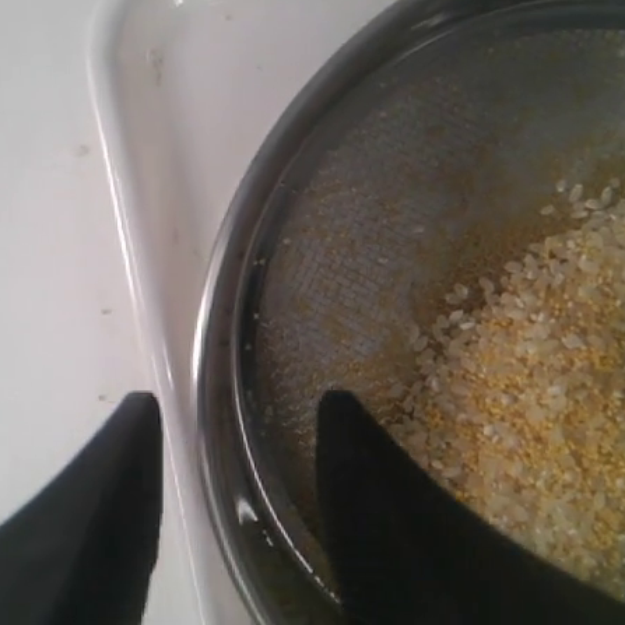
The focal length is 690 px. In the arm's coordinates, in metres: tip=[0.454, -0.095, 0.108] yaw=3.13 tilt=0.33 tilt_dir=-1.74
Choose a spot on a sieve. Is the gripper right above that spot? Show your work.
Sieve: pixel (522, 72)
Spot straight below the gripper: (221, 360)
Gap right in the picture ≈ 0.083 m
Gap up in the picture ≈ 0.081 m
Picture right, in the arm's axes = (cos(yaw), sin(yaw)) = (cos(3.13), sin(3.13)) = (-1.000, 0.012)
Picture up, in the arm's axes = (-sin(yaw), cos(yaw)) = (-0.012, -1.000)
Move = gap right · picture right + gap up · picture up = 0.083 · (-1.000, 0.012) + 0.081 · (-0.012, -1.000) = (-0.084, -0.080) m
New position = tip + move = (0.454, -0.095) + (-0.084, -0.080) = (0.370, -0.175) m
Distance to move = √((-0.084)² + (-0.080)²) = 0.116 m
Lined up (within 0.02 m)? 0.116 ≥ 0.02, so no
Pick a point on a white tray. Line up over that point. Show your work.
White tray: pixel (206, 48)
Spot straight below the gripper: (221, 360)
Gap right in the picture ≈ -0.004 m
Gap up in the picture ≈ 0.090 m
Picture right, in the arm's axes = (cos(yaw), sin(yaw)) = (cos(3.13), sin(3.13)) = (-1.000, 0.012)
Picture up, in the arm's axes = (-sin(yaw), cos(yaw)) = (-0.012, -1.000)
Move = gap right · picture right + gap up · picture up = -0.004 · (-1.000, 0.012) + 0.090 · (-0.012, -1.000) = (0.003, -0.090) m
New position = tip + move = (0.454, -0.095) + (0.003, -0.090) = (0.457, -0.185) m
Distance to move = √(0.003² + (-0.090)²) = 0.090 m
Lined up before the move (within 0.02 m)? 0.090 ≥ 0.02, so no
